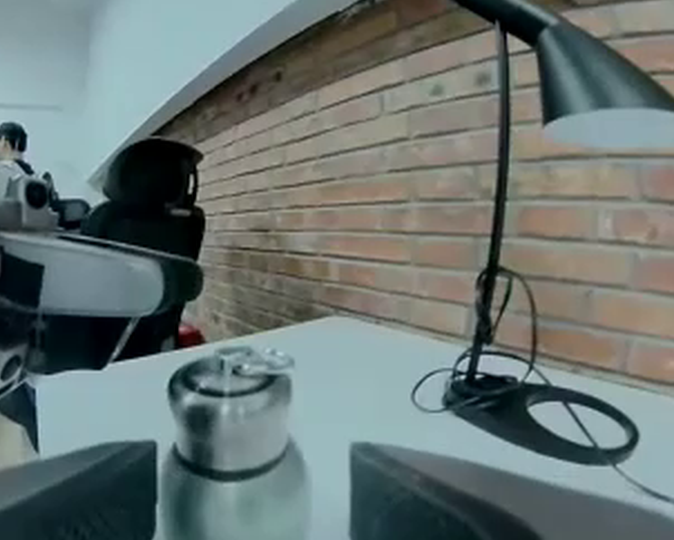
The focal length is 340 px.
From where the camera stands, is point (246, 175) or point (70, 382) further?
point (246, 175)

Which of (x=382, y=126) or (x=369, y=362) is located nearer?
(x=369, y=362)

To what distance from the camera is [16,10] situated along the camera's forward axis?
1.769 metres

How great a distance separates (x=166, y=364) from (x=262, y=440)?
0.389 meters

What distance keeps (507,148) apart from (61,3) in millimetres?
4052

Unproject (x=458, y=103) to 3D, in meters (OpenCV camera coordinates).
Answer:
(0.223, -0.287, 0.574)

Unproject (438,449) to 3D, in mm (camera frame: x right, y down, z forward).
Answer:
(99, 162, 296)

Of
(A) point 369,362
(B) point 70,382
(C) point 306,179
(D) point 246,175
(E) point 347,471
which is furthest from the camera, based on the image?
(D) point 246,175

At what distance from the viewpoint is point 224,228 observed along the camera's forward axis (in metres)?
1.101

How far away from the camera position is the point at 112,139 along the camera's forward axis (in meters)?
1.633

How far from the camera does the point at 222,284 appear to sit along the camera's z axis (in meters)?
1.134

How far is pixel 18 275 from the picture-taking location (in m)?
0.099

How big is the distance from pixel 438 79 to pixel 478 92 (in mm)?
83

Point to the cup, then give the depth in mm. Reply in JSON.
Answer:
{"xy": [233, 512], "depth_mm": 109}

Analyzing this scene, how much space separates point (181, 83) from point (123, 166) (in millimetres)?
531

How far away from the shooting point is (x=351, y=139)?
73.4cm

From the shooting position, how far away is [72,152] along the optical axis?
236.0 cm

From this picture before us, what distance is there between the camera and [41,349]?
16.2 cm
